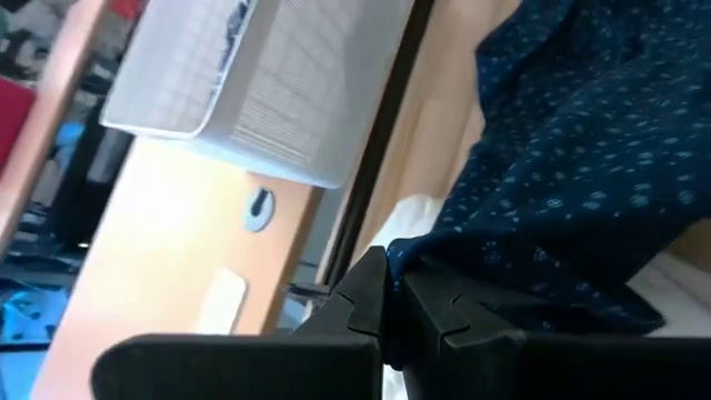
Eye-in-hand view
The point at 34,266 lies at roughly 248.6 centimeters from the camera.
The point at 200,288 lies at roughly 61.1 centimeters from the camera.
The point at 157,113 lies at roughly 53.2 centimeters from the camera.
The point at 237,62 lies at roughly 31.5 centimeters from the camera.
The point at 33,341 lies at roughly 268.0 centimeters from the camera.
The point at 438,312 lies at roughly 6.7 centimeters from the camera.
